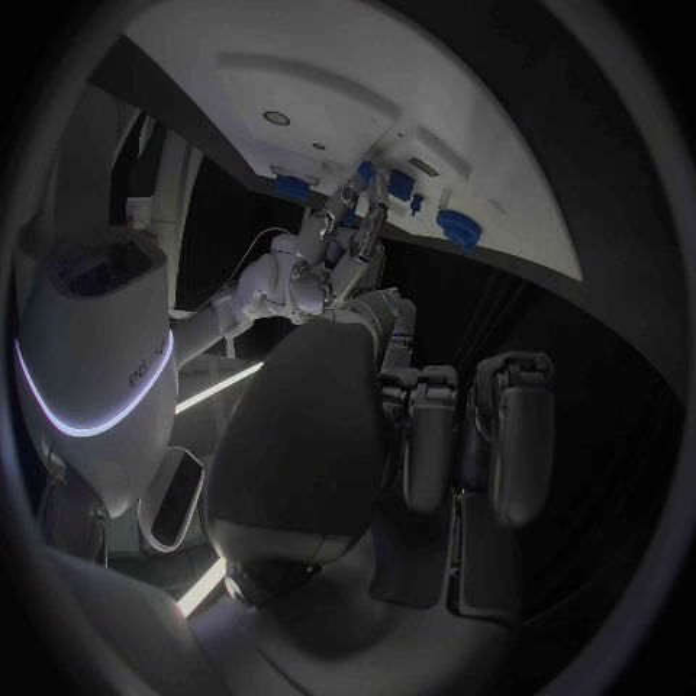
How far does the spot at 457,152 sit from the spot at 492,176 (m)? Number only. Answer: 0.030
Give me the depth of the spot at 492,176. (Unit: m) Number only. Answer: 0.097
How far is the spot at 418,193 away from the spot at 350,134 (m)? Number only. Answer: 0.124
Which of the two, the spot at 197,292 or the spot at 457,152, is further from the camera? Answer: spot at 197,292
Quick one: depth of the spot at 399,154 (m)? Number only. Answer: 0.119
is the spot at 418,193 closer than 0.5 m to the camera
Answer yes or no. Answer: Yes
